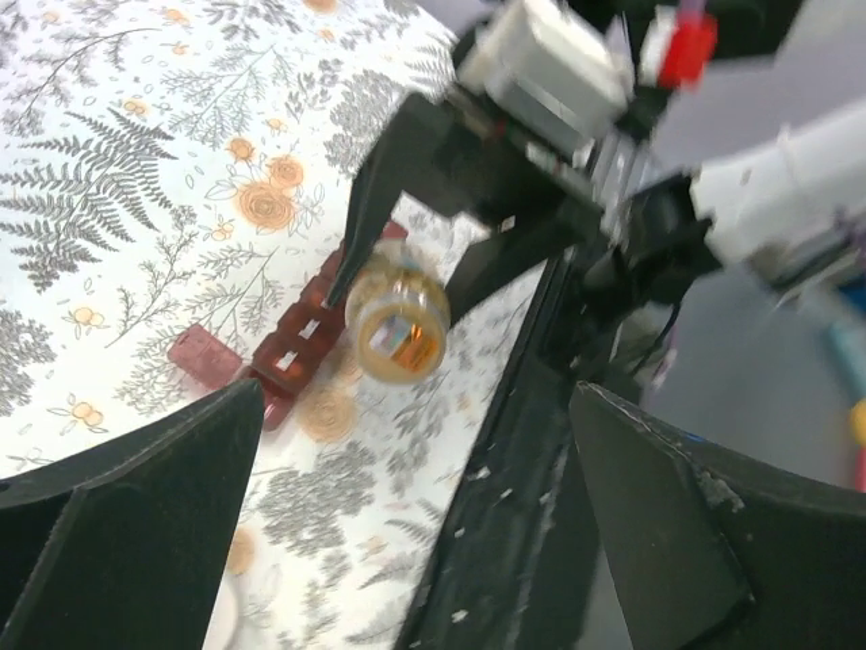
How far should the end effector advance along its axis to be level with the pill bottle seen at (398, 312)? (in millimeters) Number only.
64

